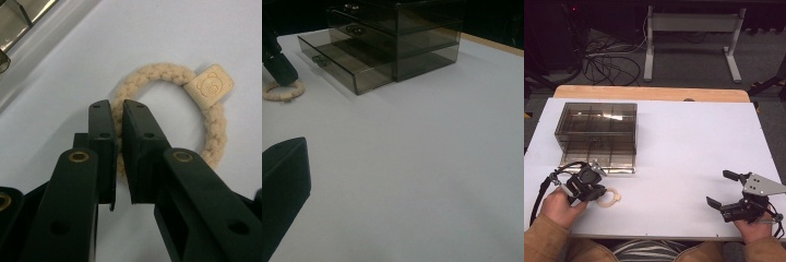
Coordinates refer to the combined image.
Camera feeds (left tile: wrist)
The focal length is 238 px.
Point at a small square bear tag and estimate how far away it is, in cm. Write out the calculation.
Location: (211, 89)
Edges: (193, 99), (226, 73)
Size in the image = √((226 - 193)² + (99 - 73)²) = 42 px
Real size ≈ 1.8 cm
Distance from the camera = focal length · real size / size in the image = 238 · 1.8 / 42 = 10.2 cm
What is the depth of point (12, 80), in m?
0.115
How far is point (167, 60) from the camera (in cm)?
11.5
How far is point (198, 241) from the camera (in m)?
0.050
